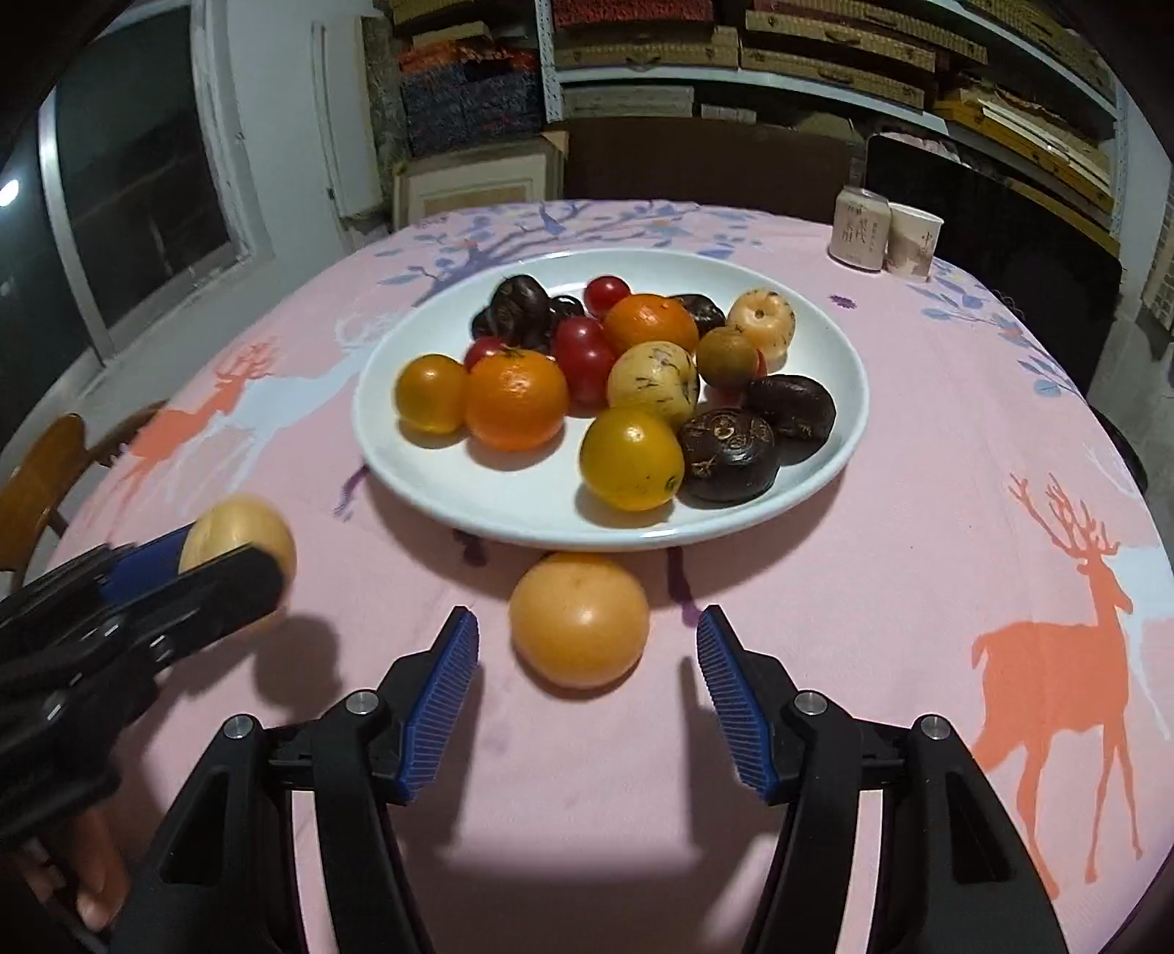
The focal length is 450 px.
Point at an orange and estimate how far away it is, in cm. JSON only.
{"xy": [579, 618], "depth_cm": 12.3}
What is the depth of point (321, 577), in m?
0.166
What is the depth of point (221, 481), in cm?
20.7
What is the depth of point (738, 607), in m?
0.150
